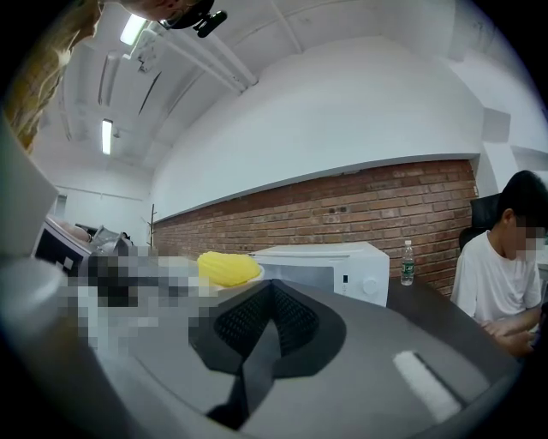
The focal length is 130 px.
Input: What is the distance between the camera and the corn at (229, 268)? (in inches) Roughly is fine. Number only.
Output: 8
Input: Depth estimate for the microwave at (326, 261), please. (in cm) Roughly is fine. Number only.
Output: 34
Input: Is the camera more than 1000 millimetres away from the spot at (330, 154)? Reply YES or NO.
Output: NO
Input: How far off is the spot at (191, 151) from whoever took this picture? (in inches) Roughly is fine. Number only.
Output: 64
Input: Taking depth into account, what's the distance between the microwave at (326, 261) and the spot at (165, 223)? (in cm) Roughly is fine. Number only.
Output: 318
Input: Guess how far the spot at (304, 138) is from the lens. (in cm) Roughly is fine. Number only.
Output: 77
